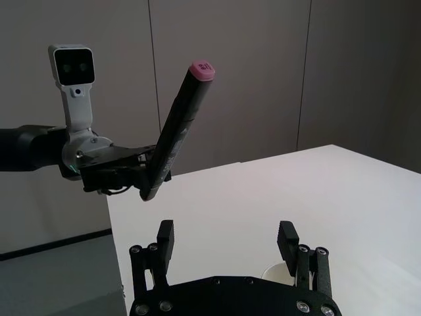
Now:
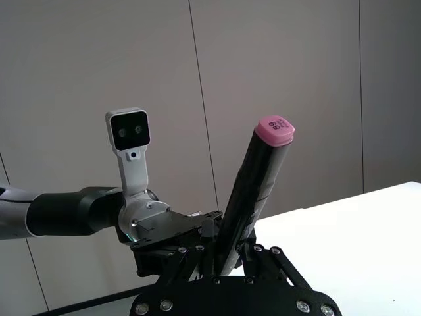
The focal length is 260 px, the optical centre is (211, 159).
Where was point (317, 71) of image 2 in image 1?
[268, 32]
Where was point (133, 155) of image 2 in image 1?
[77, 91]
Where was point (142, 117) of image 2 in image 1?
[87, 55]
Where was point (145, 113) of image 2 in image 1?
[90, 51]
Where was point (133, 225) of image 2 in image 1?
[77, 156]
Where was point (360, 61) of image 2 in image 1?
[308, 28]
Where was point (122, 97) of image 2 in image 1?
[60, 34]
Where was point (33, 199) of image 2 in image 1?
out of view
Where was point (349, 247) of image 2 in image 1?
[273, 192]
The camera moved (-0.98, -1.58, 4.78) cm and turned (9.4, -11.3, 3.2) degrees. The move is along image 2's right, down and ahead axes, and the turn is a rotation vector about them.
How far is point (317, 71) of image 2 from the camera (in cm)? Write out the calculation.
In image 1: (268, 32)
Lens distortion: small
Corrected for the turn = (268, 32) rotated by (-9.4, 11.3, -3.2) degrees = (313, 71)
Parallax in x = 313 − 317 = -4 px, too small to triangulate
Depth by eye ≈ 145.4 cm
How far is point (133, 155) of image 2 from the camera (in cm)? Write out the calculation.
In image 1: (77, 91)
Lens distortion: small
Corrected for the turn = (77, 91) rotated by (-9.4, 11.3, -3.2) degrees = (137, 144)
Parallax in y = 144 − 155 = -11 px
Pixels from centre = 144 − 159 = -15 px
Depth = (focal length × move down − pixels from centre × move ahead) ÷ parallax = (260 × (-1.58) − (-15) × 4.78) ÷ (-11) = (-410.8 − (-71.7)) ÷ (-11) = -339.1 ÷ (-11) = 30.8 cm
